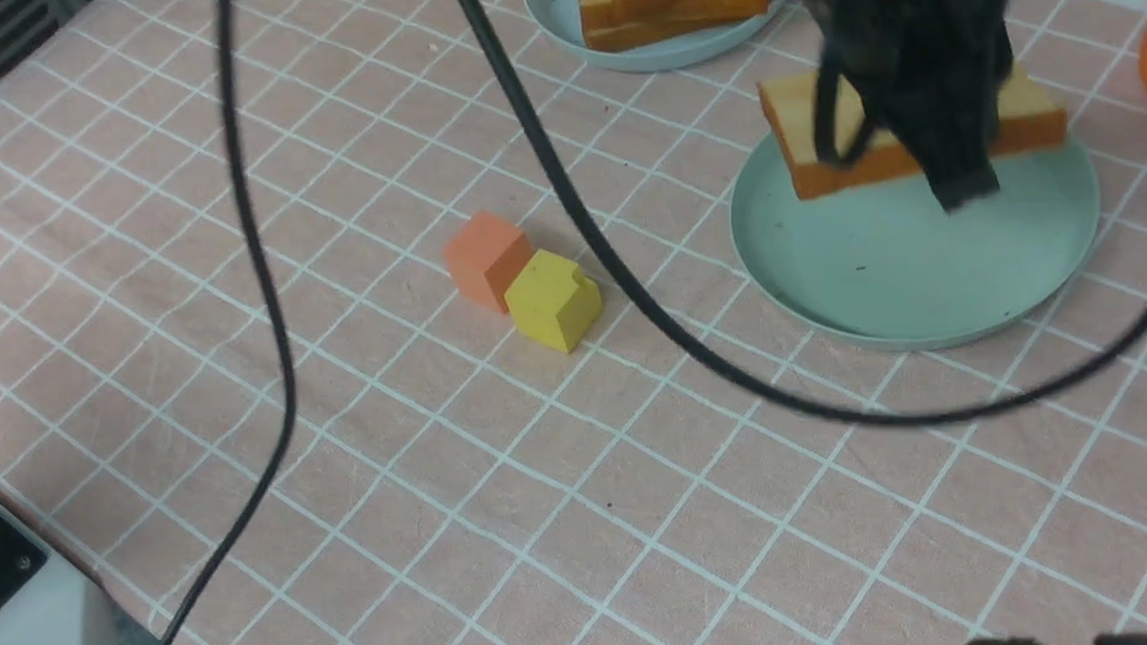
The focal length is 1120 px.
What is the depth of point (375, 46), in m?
0.794
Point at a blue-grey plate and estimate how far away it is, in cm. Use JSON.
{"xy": [677, 52], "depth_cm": 70.0}
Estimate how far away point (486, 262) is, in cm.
59.4
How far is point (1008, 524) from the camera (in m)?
0.507
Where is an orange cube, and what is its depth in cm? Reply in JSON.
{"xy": [486, 249], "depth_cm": 59.8}
